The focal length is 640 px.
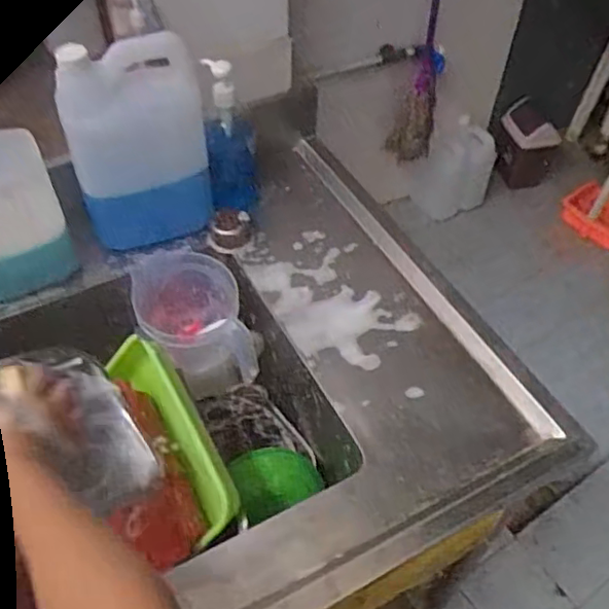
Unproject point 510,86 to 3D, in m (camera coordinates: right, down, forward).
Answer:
(0.744, -0.784, 2.300)

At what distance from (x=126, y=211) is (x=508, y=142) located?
1.825m

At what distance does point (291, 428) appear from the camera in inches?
41.14

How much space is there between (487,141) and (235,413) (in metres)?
1.722

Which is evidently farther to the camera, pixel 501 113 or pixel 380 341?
pixel 501 113

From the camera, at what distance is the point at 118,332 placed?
1.076 m

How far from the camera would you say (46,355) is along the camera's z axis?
0.739 meters

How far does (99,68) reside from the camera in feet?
2.671

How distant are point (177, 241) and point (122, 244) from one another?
0.284ft

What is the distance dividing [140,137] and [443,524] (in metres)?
0.640

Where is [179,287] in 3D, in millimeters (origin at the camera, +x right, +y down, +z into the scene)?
(-203, -28, 1036)

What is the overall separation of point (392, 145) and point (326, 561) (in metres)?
1.737

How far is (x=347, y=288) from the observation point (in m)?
0.980

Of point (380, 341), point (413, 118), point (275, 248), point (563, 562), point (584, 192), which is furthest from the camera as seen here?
point (584, 192)

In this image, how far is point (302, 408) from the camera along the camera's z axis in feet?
3.390

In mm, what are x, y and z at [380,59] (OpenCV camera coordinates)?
(225, -730, 1898)

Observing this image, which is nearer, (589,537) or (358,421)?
(358,421)

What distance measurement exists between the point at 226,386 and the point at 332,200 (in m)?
0.372

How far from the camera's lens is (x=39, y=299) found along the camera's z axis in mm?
979

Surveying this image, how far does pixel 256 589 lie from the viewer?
0.702 meters

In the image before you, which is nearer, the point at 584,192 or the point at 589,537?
the point at 589,537

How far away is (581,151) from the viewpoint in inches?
97.40

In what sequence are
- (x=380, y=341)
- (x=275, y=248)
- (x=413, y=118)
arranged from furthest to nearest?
(x=413, y=118), (x=275, y=248), (x=380, y=341)
